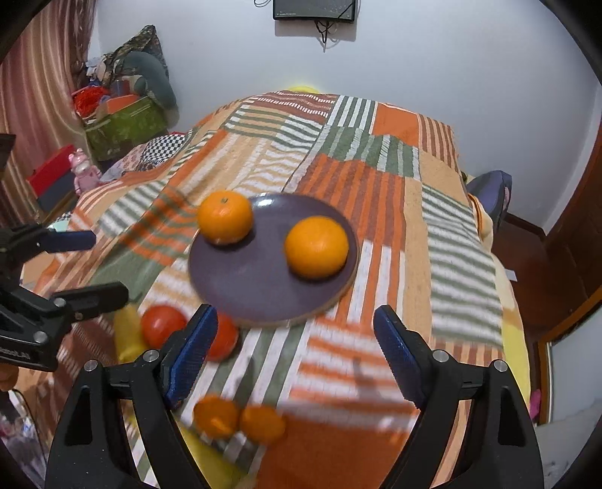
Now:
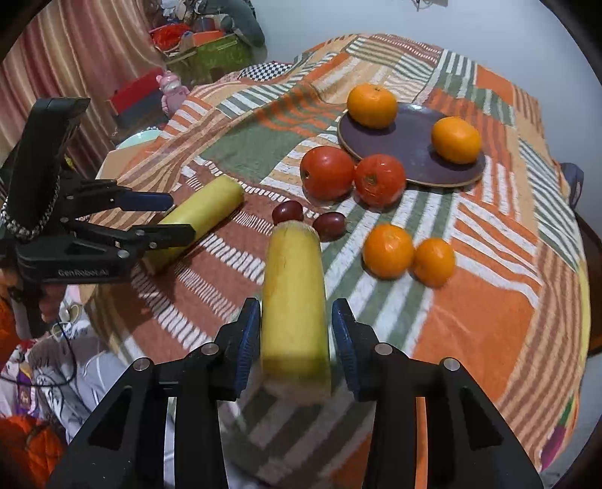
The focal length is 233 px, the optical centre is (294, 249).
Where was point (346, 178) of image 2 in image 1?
hidden
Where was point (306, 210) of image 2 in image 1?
hidden
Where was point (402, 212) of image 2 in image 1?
[240, 365]
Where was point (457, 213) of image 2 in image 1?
[306, 352]
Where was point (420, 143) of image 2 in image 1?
[279, 254]
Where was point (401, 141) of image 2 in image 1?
[256, 257]
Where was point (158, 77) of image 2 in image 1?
[70, 156]
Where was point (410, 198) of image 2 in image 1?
[251, 344]
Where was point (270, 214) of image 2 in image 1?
hidden
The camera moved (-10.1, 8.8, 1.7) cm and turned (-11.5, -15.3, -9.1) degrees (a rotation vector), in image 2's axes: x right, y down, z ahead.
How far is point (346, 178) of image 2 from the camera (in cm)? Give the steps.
In image 1: hidden, so can't triangulate
Estimated depth ≈ 18.5 cm
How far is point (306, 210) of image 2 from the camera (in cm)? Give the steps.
In image 1: hidden, so can't triangulate
Estimated depth ≈ 20.3 cm
